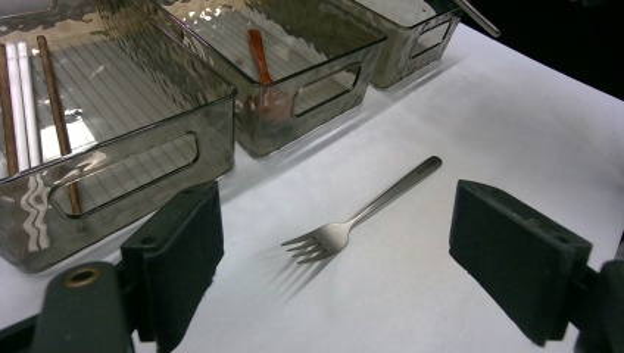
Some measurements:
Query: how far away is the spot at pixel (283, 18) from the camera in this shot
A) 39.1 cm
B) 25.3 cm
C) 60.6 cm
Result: A) 39.1 cm
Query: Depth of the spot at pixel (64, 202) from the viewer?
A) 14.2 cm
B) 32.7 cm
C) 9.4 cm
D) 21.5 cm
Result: D) 21.5 cm
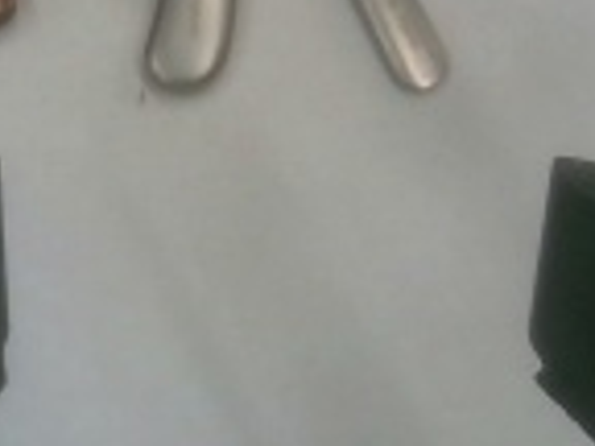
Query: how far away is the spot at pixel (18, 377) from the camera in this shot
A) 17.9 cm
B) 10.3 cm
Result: A) 17.9 cm
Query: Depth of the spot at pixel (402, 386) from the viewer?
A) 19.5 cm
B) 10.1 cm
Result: A) 19.5 cm
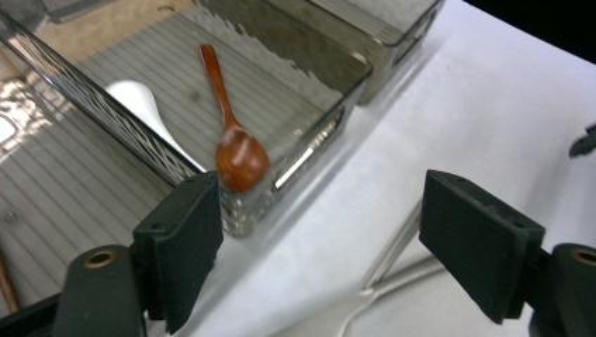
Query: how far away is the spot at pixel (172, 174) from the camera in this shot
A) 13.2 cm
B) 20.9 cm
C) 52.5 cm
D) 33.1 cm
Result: B) 20.9 cm
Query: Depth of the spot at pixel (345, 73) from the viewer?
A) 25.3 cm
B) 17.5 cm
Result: A) 25.3 cm
